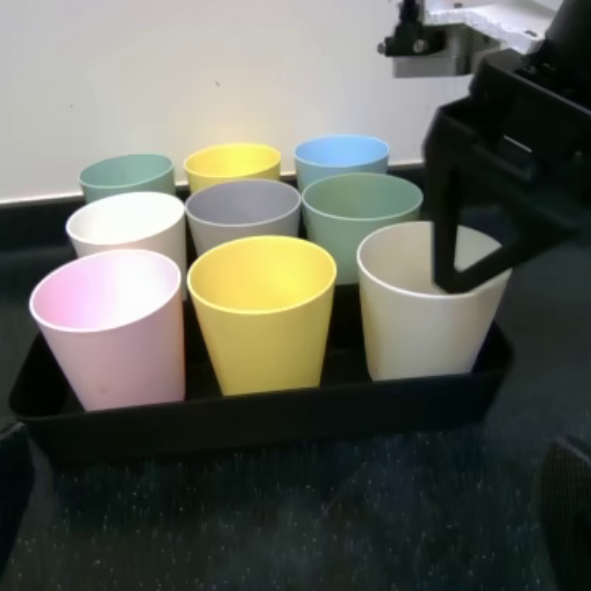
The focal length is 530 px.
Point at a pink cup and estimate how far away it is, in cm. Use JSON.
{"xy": [105, 301], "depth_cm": 28.5}
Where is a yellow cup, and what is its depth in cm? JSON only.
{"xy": [261, 279], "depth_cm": 29.7}
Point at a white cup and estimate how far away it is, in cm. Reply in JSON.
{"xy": [426, 325], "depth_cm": 25.3}
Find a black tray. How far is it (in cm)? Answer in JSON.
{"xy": [353, 407], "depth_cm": 27.1}
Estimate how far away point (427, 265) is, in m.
0.295
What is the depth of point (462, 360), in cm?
26.9
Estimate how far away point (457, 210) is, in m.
0.214
